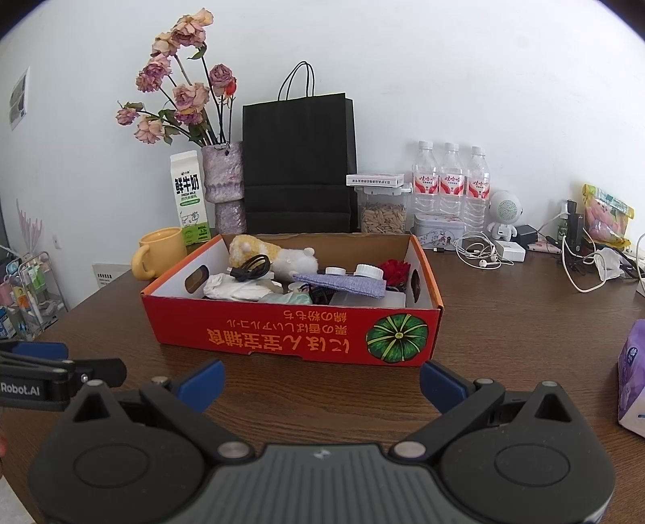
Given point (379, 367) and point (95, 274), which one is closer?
point (379, 367)

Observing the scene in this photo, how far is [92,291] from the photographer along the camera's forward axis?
1.209 meters

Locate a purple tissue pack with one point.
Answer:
(633, 387)

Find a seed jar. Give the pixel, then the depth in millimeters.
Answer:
[383, 212], 602 millimeters

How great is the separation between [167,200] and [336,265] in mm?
694

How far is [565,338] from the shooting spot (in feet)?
0.984

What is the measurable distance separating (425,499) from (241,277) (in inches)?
14.29

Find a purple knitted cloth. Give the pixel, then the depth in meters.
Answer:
(339, 284), 0.304 meters

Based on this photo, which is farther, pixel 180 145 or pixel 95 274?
pixel 95 274

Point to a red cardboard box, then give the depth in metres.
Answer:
(282, 331), 0.289 metres

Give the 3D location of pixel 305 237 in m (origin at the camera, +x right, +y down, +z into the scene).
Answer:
(-0.029, -0.085, 0.475)

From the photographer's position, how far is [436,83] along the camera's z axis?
53.5 centimetres

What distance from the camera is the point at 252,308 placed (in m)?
0.280

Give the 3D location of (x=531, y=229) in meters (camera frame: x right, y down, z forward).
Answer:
(0.511, -0.151, 0.596)

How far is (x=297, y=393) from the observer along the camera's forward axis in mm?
267

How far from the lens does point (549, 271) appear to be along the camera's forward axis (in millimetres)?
485

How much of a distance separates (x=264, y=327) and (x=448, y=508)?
26.4 cm

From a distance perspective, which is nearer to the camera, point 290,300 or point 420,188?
point 290,300

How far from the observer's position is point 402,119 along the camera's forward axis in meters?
0.599

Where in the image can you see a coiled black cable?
(251, 269)

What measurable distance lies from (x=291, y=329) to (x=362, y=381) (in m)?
0.085

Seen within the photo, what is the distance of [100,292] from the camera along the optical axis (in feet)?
1.594
